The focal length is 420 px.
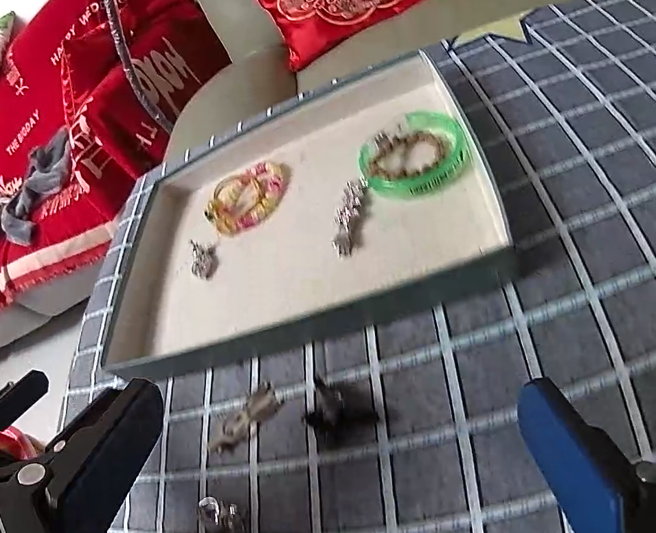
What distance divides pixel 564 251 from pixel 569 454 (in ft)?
0.499

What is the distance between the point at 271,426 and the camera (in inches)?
8.96

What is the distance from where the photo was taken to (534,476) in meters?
0.149

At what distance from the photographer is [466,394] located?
0.186m

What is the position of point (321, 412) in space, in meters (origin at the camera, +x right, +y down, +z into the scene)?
(-0.004, 0.072, 0.200)

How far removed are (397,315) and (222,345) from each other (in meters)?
0.102

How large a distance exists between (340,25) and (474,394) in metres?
0.706

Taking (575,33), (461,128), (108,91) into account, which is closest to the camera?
(461,128)

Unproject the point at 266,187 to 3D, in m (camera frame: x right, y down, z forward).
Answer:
(-0.052, -0.065, 0.346)

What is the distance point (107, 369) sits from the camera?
276 millimetres

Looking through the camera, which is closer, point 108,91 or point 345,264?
point 345,264

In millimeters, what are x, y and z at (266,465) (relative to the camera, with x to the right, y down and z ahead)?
(-35, 110, 215)

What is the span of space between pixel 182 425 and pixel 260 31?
3.048ft

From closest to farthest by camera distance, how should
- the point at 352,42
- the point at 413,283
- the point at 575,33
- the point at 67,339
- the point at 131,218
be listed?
the point at 413,283, the point at 575,33, the point at 131,218, the point at 352,42, the point at 67,339

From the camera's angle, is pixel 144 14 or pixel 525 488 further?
pixel 144 14

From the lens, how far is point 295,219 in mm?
309

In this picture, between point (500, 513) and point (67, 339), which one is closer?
point (500, 513)

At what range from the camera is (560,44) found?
282 millimetres

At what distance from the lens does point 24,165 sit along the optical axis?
1.449 meters

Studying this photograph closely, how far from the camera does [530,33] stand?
1.008ft

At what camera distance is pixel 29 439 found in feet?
2.440

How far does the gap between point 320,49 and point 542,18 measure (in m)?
0.481

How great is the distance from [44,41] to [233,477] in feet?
5.493
